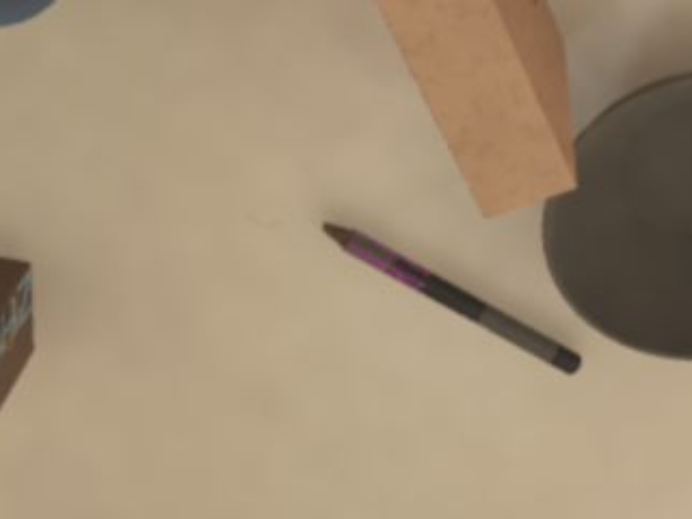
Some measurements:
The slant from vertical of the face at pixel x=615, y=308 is 24 deg.
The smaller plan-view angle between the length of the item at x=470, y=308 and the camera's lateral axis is 30 deg.
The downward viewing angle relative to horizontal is 55 deg.
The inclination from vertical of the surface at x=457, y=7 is 90 deg.
